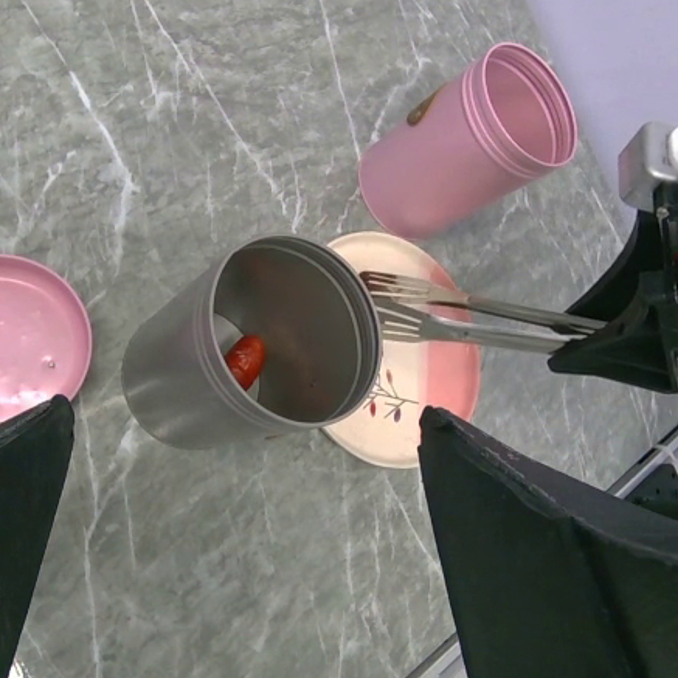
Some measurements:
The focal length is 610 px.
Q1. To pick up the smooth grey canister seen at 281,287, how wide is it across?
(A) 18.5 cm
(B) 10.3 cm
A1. B

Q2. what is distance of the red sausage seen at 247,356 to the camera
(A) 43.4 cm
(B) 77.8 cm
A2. A

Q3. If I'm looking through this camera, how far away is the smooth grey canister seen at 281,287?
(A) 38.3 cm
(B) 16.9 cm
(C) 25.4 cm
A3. A

